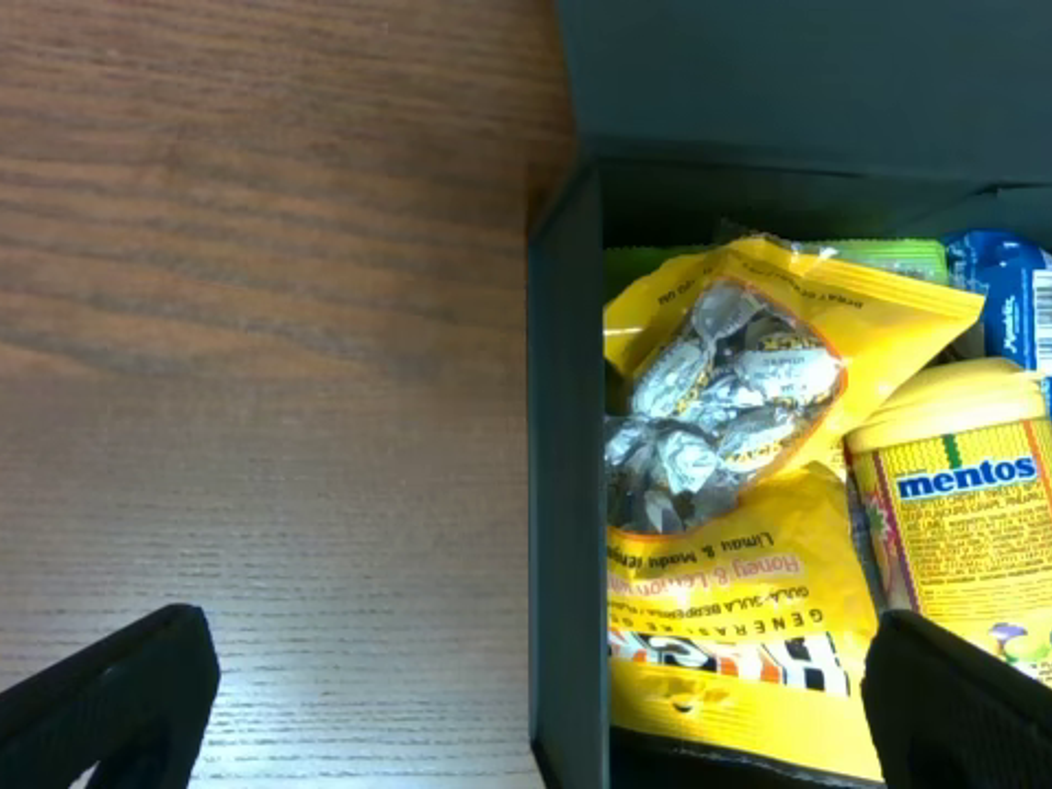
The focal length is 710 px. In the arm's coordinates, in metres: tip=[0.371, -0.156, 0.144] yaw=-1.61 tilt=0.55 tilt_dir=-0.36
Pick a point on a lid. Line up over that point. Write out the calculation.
Lid: pixel (993, 90)
Going straight down, the gripper lands at: (444, 520)
Gap right in the picture ≈ 0.155 m
Gap up in the picture ≈ 0.133 m
Picture right, in the arm's axes = (cos(yaw), sin(yaw)) = (cos(-1.61), sin(-1.61)) = (-0.039, -0.999)
Picture up, in the arm's axes = (-sin(yaw), cos(yaw)) = (0.999, -0.039)
Move = gap right × picture right + gap up × picture up = 0.155 × (-0.039, -0.999) + 0.133 × (0.999, -0.039) = (0.127, -0.160) m
Target = tip + move = (0.371, -0.156) + (0.127, -0.160) = (0.498, -0.316) m
Length of the move = √(0.127² + (-0.160)²) = 0.204 m
Lined up before the move (within 0.02 m)? 0.204 ≥ 0.02, so no
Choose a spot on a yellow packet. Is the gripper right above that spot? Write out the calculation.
Yellow packet: pixel (858, 321)
Going straight down, the gripper lands at: (444, 520)
Gap right in the picture ≈ 0.100 m
Gap up in the picture ≈ 0.060 m
Picture right, in the arm's axes = (cos(yaw), sin(yaw)) = (cos(-1.61), sin(-1.61)) = (-0.039, -0.999)
Picture up, in the arm's axes = (-sin(yaw), cos(yaw)) = (0.999, -0.039)
Move = gap right × picture right + gap up × picture up = 0.100 × (-0.039, -0.999) + 0.060 × (0.999, -0.039) = (0.056, -0.102) m
Target = tip + move = (0.371, -0.156) + (0.056, -0.102) = (0.427, -0.258) m
Length of the move = √(0.056² + (-0.102)²) = 0.116 m
Lined up (within 0.02 m)? 0.116 ≥ 0.02, so no
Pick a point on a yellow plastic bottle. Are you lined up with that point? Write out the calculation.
Yellow plastic bottle: pixel (989, 562)
Going straight down, the gripper lands at: (444, 520)
Gap right in the picture ≈ 0.143 m
Gap up in the picture ≈ -0.004 m
Picture right, in the arm's axes = (cos(yaw), sin(yaw)) = (cos(-1.61), sin(-1.61)) = (-0.039, -0.999)
Picture up, in the arm's axes = (-sin(yaw), cos(yaw)) = (0.999, -0.039)
Move = gap right × picture right + gap up × picture up = 0.143 × (-0.039, -0.999) + (-0.004) × (0.999, -0.039) = (-0.010, -0.143) m
Target = tip + move = (0.371, -0.156) + (-0.010, -0.143) = (0.361, -0.299) m
Length of the move = √((-0.010)² + (-0.143)²) = 0.143 m
Lined up (within 0.02 m)? 0.143 ≥ 0.02, so no
